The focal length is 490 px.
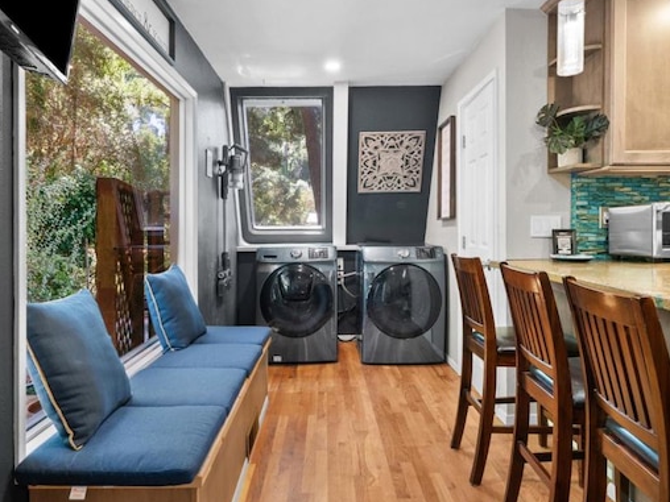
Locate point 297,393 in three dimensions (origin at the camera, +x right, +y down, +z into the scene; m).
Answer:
(-0.26, 0.99, 3.44)

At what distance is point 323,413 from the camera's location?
3053mm

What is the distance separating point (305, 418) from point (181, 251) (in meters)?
1.31

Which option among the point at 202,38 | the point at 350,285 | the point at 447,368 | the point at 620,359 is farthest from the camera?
the point at 350,285

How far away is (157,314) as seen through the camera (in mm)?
2601

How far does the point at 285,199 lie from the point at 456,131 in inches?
69.7

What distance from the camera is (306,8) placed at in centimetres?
284

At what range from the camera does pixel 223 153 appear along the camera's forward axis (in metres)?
4.00

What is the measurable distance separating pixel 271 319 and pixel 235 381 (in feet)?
7.07

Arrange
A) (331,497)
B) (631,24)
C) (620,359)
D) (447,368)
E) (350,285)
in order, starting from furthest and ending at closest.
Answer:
(350,285) > (447,368) > (631,24) > (331,497) > (620,359)

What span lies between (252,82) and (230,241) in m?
1.39

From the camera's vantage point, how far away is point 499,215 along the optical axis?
9.44 ft

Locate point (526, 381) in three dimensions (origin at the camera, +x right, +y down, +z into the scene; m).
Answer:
(0.72, 0.49, 1.82)

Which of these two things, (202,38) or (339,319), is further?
(339,319)

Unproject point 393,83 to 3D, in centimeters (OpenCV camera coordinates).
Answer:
(52, -146, 428)

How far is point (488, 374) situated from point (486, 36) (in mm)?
2204

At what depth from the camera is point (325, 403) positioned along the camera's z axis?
10.6 feet

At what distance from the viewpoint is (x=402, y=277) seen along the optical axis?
13.5 feet

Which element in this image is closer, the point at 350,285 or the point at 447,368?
the point at 447,368

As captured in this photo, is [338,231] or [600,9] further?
[338,231]

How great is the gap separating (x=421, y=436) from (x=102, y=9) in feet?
8.23

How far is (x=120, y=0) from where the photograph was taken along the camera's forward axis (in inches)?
84.1

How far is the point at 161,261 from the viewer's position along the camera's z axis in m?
3.03
